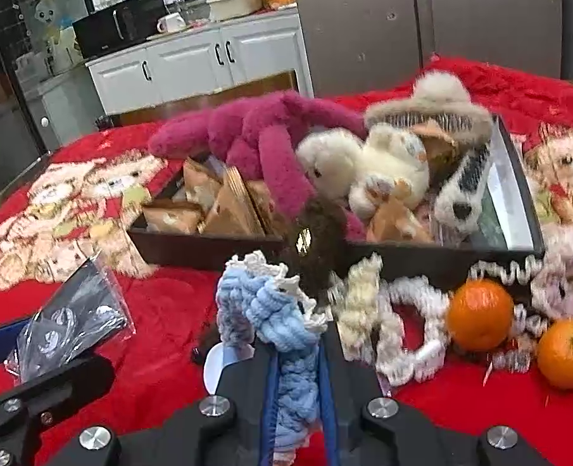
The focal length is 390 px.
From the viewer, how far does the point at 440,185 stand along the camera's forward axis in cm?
30.7

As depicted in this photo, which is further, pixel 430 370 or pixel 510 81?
pixel 510 81

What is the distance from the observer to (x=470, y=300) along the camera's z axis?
0.184 m

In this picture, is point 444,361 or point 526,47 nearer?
point 444,361

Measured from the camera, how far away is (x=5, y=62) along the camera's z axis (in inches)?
56.13

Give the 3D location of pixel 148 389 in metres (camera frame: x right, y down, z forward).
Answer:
(-0.088, 0.100, 0.224)

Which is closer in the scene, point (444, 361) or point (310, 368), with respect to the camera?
point (310, 368)

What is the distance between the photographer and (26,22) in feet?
5.012

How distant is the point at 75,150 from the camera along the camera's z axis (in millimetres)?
628

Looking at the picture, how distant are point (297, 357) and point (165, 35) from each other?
199.0 cm

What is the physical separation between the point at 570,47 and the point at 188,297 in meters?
1.394

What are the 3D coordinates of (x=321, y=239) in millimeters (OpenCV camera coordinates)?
(20, 3, 217)

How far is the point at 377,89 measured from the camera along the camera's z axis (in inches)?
48.93

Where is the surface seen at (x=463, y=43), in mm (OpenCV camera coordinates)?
(566, -610, 1053)

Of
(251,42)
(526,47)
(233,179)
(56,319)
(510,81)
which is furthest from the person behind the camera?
(251,42)

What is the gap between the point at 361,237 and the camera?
0.828 feet

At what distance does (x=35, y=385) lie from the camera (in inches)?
4.22

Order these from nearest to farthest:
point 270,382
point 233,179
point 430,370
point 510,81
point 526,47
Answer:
point 270,382, point 430,370, point 233,179, point 510,81, point 526,47

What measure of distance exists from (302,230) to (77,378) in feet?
0.464

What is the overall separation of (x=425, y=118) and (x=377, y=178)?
10.5 cm

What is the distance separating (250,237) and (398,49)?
1129 mm

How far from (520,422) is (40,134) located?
7.305ft

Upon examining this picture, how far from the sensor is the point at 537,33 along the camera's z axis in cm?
94.0
